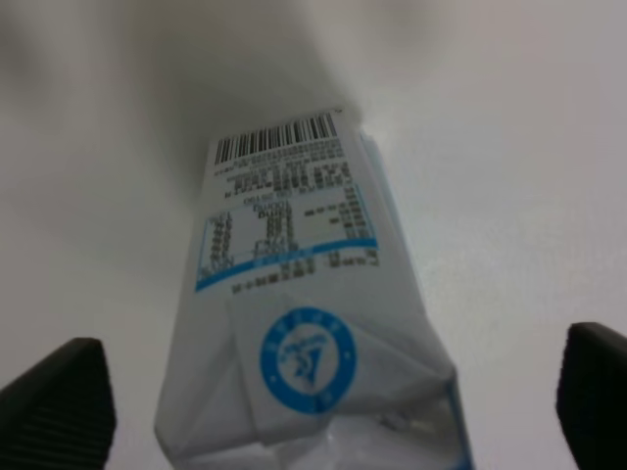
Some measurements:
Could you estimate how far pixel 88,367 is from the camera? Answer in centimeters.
10.9
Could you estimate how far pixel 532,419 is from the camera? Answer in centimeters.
23.5
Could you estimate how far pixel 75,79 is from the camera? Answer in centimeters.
15.3
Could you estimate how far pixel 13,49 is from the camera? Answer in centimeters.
14.8
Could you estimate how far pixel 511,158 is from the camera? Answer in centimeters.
17.7
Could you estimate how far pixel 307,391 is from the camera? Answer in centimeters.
8.2
